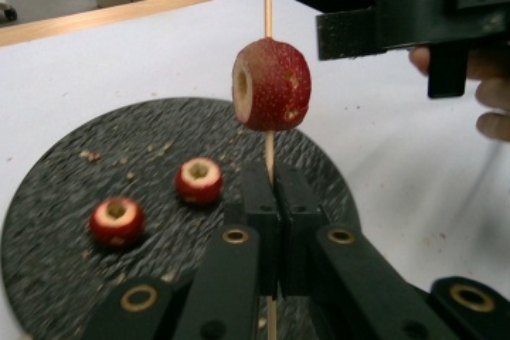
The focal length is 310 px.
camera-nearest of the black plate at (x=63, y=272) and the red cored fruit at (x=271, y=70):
The red cored fruit
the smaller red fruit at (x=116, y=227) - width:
3 cm
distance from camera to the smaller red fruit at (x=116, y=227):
17 cm
